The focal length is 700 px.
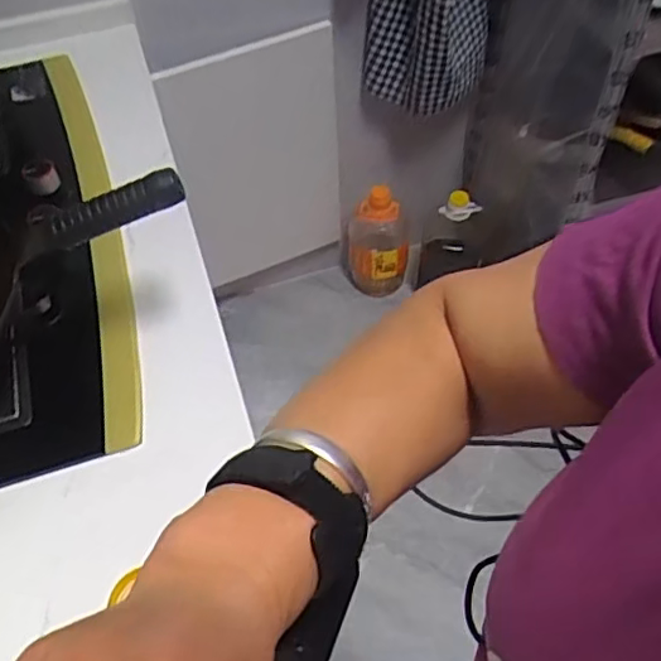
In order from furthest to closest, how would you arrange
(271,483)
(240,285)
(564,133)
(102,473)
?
(240,285), (564,133), (102,473), (271,483)

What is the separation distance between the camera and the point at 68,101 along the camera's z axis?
1.128m

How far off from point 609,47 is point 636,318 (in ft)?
3.065

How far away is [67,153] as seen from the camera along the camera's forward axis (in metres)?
1.096

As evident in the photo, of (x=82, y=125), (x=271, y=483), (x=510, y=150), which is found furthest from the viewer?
(x=510, y=150)

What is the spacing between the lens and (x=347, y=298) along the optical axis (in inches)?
73.81

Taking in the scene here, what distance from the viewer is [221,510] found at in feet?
0.909

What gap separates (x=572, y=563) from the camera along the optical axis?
0.929 feet

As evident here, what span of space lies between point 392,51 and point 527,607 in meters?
1.238

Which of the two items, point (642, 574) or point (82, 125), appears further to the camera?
point (82, 125)

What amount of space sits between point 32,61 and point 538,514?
121.2cm

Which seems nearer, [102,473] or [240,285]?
[102,473]

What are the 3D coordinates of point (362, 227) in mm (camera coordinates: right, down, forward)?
(79, -254, 1734)

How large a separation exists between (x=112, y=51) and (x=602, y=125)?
2.748ft

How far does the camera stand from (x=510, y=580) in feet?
1.030

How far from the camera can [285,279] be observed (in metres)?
1.826

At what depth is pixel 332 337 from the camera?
184.3cm

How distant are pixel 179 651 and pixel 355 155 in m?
1.408

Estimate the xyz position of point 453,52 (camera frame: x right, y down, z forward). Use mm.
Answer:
(227, -513, 1296)

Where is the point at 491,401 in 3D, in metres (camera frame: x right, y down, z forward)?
(0.082, 0.036, 0.359)

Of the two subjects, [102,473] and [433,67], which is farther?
[433,67]

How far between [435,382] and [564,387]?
0.060 metres

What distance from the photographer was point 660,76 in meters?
1.232
